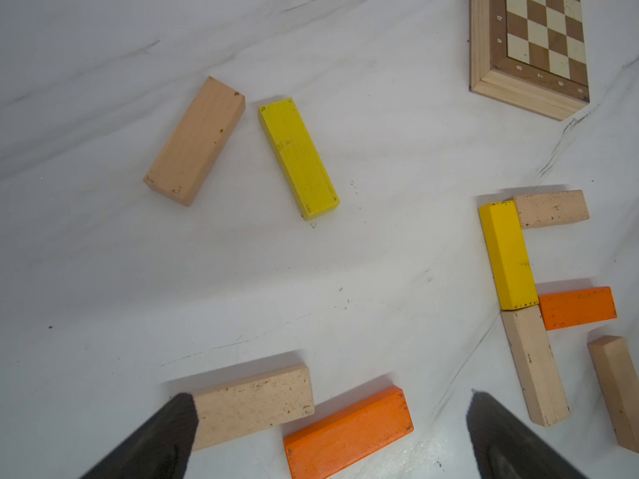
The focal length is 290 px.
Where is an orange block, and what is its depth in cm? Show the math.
Location: (350, 434)
Edges: (289, 466), (407, 407)
Span in pixels = sqrt((407 - 289)^2 + (466 - 407)^2) = 132 px
Physical span: about 8.7 cm
Depth = focal length * physical span / span in pixels = 290 * 8.7 / 132 = 19.1 cm
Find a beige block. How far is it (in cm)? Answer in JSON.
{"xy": [239, 408], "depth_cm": 18.0}
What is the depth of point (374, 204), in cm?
24.4
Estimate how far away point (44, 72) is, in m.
0.198
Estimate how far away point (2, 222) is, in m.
0.178
